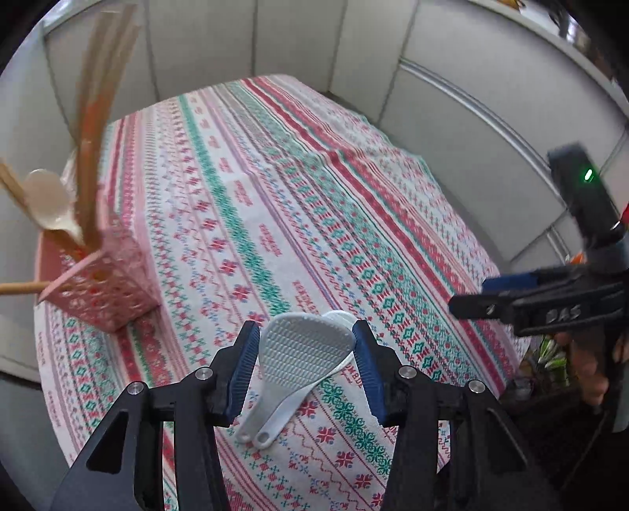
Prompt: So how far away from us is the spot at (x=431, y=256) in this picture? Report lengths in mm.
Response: Seen from the camera, the spot at (x=431, y=256) lies at a depth of 263 mm.

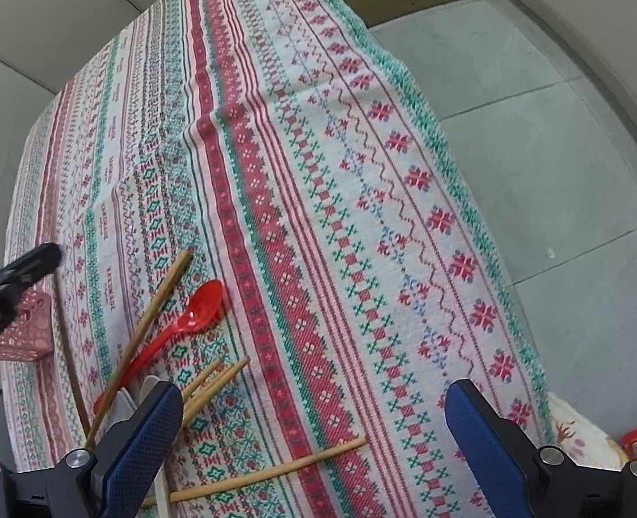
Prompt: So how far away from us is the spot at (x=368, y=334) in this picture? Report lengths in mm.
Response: Seen from the camera, the spot at (x=368, y=334) lies at a depth of 191 mm.

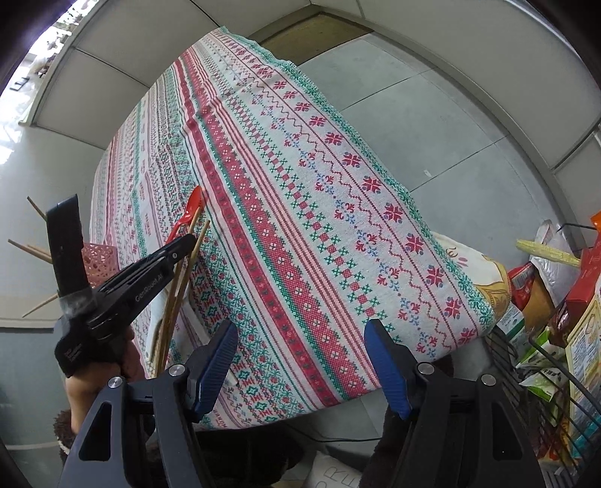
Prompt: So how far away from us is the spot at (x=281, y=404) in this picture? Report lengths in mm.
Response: Seen from the camera, the spot at (x=281, y=404) lies at a depth of 189 mm.

